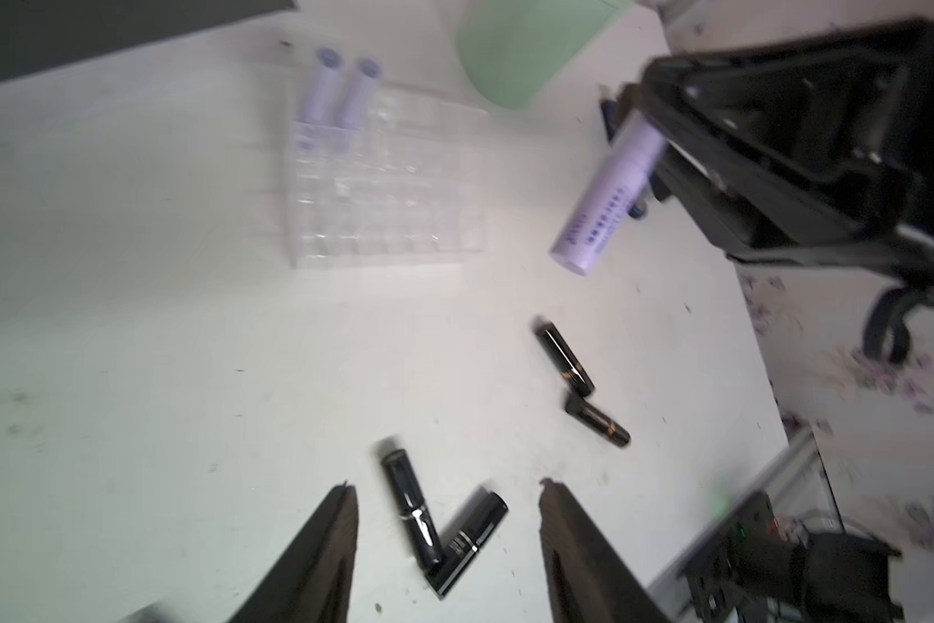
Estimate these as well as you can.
The sideways and vertical offset from the gripper's axis to the lilac tube at pixel <621, 178> is 63 millimetres right and 59 millimetres up.
In the gripper frame, the vertical correction needed to align with the black lipstick tube at pixel <415, 515> is 165 millimetres down.
To grasp the black lipstick tube at pixel <415, 515>, the jaws have to slide left.
Only counting the approach direction, the black lipstick tube at pixel <415, 515> is forward of the fingertip plane by 107 millimetres.
